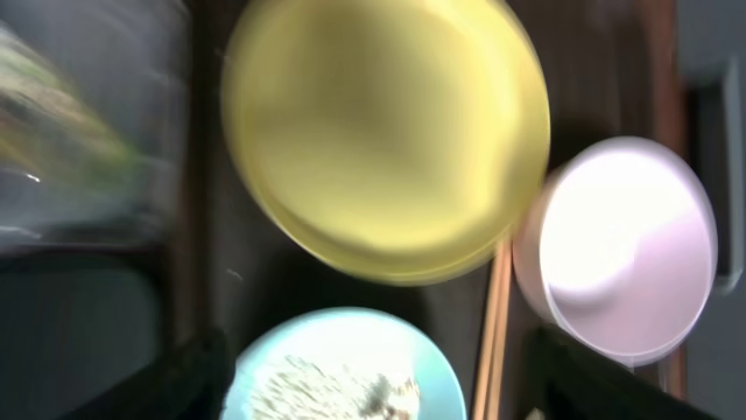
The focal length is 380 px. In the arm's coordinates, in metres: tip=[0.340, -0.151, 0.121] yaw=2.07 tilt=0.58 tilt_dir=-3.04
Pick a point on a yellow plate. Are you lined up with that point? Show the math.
Yellow plate: at (387, 106)
Where the gripper would land: (319, 284)
Gap right in the picture ≈ 0.038 m
Gap up in the picture ≈ 0.106 m
Picture right, in the arm's axes = (cos(yaw), sin(yaw)) = (cos(2.07), sin(2.07)) = (-0.479, 0.878)
Picture up, in the arm's axes = (-sin(yaw), cos(yaw)) = (-0.878, -0.479)
Move = gap right · picture right + gap up · picture up = 0.038 · (-0.479, 0.878) + 0.106 · (-0.878, -0.479) = (-0.111, -0.017) m
Goal = tip + move = (0.340, -0.151) + (-0.111, -0.017) = (0.229, -0.168) m
Distance to move = √((-0.111)² + (-0.017)²) = 0.112 m
Lined up (within 0.02 m)? 0.112 ≥ 0.02, so no
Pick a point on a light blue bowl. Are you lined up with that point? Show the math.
Light blue bowl: at (340, 331)
Where the gripper would land: (319, 284)
Gap right in the picture ≈ 0.013 m
Gap up in the picture ≈ -0.026 m
Picture right, in the arm's axes = (cos(yaw), sin(yaw)) = (cos(2.07), sin(2.07)) = (-0.479, 0.878)
Picture up, in the arm's axes = (-sin(yaw), cos(yaw)) = (-0.878, -0.479)
Move = gap right · picture right + gap up · picture up = 0.013 · (-0.479, 0.878) + (-0.026) · (-0.878, -0.479) = (0.017, 0.024) m
Goal = tip + move = (0.340, -0.151) + (0.017, 0.024) = (0.357, -0.127) m
Distance to move = √(0.017² + 0.024²) = 0.029 m
Lined up (within 0.02 m)? 0.029 ≥ 0.02, so no
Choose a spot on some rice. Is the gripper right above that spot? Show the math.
Rice: at (304, 390)
Where the gripper would land: (319, 284)
Gap right in the picture ≈ -0.007 m
Gap up in the picture ≈ -0.058 m
Picture right, in the arm's axes = (cos(yaw), sin(yaw)) = (cos(2.07), sin(2.07)) = (-0.479, 0.878)
Picture up, in the arm's axes = (-sin(yaw), cos(yaw)) = (-0.878, -0.479)
Move = gap right · picture right + gap up · picture up = -0.007 · (-0.479, 0.878) + (-0.058) · (-0.878, -0.479) = (0.054, 0.022) m
Goal = tip + move = (0.340, -0.151) + (0.054, 0.022) = (0.394, -0.129) m
Distance to move = √(0.054² + 0.022²) = 0.058 m
Lined up (within 0.02 m)? 0.058 ≥ 0.02, so no
